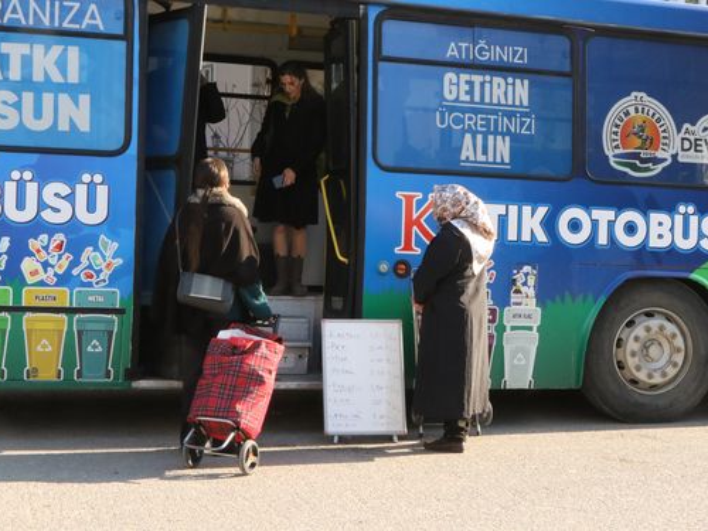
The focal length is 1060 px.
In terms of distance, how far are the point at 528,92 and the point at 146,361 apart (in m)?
3.36

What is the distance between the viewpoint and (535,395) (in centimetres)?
968

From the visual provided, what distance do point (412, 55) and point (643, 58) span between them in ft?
6.05

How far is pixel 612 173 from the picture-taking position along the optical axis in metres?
7.97

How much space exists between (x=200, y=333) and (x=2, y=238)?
140 centimetres

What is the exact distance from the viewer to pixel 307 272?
873 cm

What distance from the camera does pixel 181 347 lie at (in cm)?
673

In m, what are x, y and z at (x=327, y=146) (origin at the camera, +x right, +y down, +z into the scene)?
(-0.20, -0.88, 7.88)

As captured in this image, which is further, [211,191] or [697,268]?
[697,268]

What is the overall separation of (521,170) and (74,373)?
11.3ft

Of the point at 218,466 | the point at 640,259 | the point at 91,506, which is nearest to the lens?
the point at 91,506

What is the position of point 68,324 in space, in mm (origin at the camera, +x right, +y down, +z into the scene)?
(-1834, 382, 6769)

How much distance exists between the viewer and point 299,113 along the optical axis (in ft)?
27.2

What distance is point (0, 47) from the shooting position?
263 inches

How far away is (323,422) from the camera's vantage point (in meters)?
7.54

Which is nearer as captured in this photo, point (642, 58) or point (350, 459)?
point (350, 459)

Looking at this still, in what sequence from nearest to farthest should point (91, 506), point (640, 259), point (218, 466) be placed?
point (91, 506) → point (218, 466) → point (640, 259)

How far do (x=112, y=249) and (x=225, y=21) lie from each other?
2.77 metres

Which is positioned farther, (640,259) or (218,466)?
(640,259)

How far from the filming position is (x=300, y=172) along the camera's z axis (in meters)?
8.30

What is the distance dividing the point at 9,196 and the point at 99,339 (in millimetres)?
1078

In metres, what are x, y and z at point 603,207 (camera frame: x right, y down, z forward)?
(1.85, -0.43, 7.91)

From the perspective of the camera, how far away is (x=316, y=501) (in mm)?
5583
